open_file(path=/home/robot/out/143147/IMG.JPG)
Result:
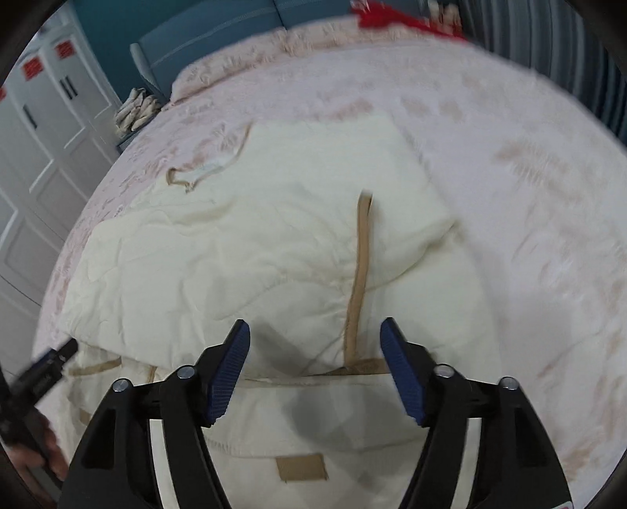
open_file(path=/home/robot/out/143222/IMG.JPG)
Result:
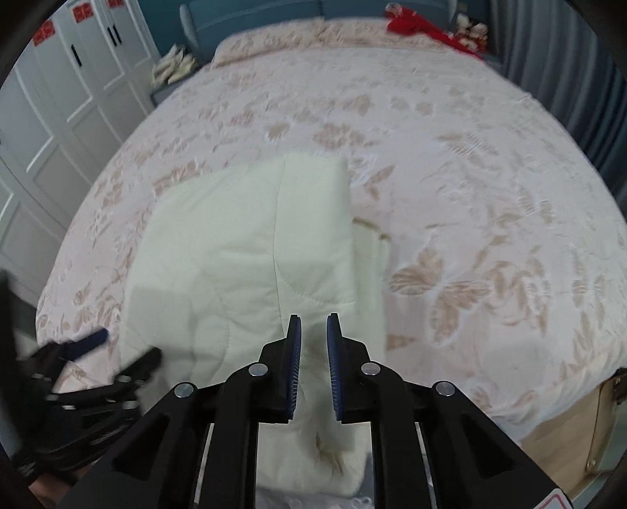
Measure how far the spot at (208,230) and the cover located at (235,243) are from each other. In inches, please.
1.2 inches.

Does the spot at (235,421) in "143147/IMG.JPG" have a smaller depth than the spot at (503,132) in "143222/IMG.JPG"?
Yep.

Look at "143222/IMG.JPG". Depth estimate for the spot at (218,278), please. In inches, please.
5.9 inches.

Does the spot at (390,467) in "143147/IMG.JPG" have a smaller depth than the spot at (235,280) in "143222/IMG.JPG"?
Yep.

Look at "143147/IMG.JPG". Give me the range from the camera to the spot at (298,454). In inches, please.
3.9 inches.

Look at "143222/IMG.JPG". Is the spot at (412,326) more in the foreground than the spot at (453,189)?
Yep.

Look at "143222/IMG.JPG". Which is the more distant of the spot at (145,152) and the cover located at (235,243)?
The spot at (145,152).

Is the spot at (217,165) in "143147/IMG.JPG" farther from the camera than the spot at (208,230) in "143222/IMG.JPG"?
Yep.

